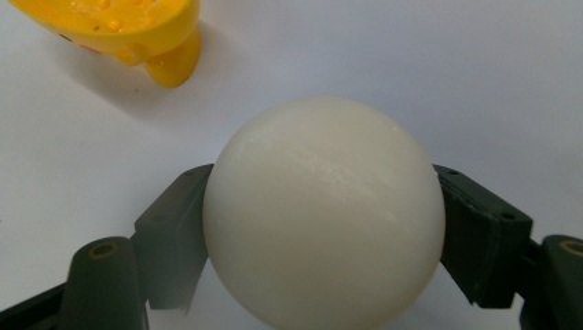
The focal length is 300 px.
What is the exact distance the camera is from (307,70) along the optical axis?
180 mm

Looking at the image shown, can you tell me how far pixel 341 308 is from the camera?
6.6 centimetres

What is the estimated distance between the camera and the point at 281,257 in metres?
0.067

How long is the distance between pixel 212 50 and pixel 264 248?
0.532 ft

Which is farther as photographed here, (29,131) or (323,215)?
(29,131)

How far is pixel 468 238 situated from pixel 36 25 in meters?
0.296

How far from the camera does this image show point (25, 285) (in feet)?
0.546

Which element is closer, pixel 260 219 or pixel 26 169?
pixel 260 219

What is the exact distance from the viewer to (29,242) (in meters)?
0.173

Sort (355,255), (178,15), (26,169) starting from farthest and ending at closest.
(26,169) > (178,15) > (355,255)

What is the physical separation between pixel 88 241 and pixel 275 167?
0.156 m

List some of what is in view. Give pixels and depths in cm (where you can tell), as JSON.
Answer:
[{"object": "ball", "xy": [323, 209], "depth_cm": 6.5}, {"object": "bowl", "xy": [118, 28]}]

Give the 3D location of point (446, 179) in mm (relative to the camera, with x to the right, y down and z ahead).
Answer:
(45, 4, 86)

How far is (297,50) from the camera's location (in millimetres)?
185

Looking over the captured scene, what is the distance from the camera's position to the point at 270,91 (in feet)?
0.590

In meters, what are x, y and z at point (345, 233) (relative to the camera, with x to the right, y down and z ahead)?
(0.012, 0.015, 0.065)

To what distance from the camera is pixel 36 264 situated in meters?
0.169

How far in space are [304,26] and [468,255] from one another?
16.3 centimetres
